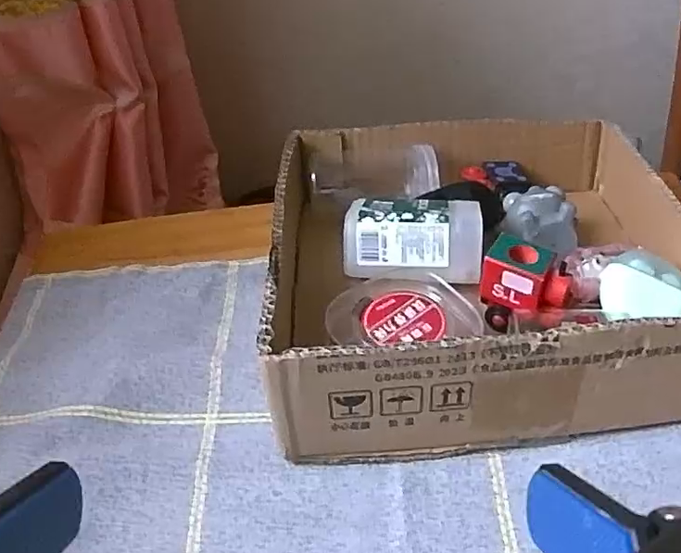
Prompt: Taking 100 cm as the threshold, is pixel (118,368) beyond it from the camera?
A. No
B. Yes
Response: A

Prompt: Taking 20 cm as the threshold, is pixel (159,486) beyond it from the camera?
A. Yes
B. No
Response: A

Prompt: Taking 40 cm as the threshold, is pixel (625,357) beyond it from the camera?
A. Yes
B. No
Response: B

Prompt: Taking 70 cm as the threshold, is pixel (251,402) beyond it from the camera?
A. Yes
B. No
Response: B

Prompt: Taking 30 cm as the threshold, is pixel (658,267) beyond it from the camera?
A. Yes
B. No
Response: A

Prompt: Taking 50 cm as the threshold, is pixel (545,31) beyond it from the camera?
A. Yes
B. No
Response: A

